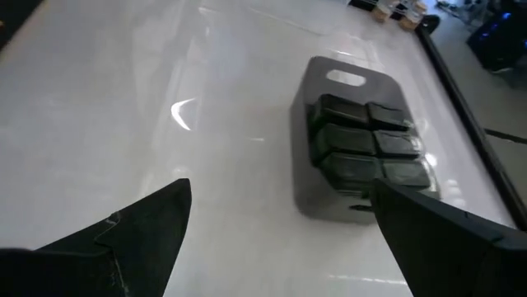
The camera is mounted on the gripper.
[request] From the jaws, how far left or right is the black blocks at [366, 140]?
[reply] 10.0 centimetres right
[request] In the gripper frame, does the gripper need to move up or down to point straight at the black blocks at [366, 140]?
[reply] down
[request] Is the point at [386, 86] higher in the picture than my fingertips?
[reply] yes
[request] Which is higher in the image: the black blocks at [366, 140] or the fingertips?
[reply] the black blocks at [366, 140]
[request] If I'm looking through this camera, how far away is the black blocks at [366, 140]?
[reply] 28.3 centimetres
